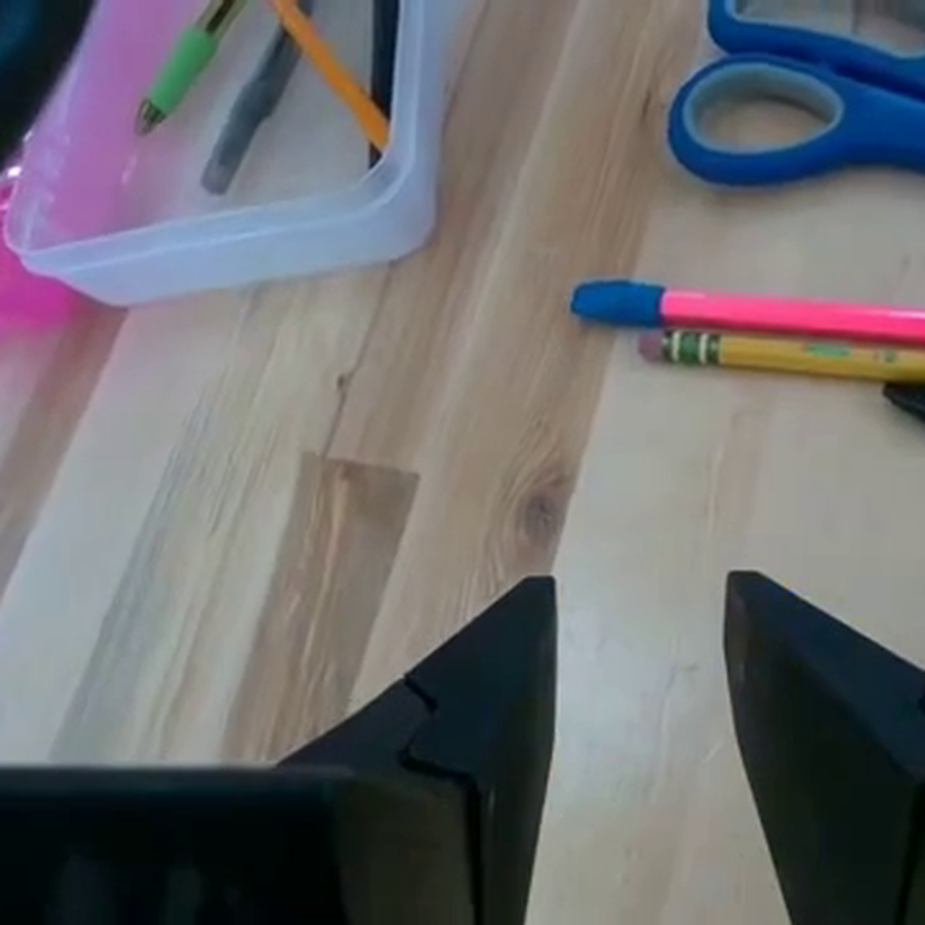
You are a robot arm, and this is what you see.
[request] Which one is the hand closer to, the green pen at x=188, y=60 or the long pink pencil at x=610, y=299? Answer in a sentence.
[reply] The long pink pencil is the nearer one.
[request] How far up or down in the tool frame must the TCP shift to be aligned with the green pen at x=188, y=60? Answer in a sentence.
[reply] Move the gripper 93 millimetres up.
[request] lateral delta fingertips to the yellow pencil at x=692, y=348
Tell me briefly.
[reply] Around 20 millimetres to the right.
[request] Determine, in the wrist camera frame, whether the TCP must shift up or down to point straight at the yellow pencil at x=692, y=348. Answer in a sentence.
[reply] Move up in the image.
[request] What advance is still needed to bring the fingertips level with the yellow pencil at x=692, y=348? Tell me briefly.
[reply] 108 millimetres along the approach axis.
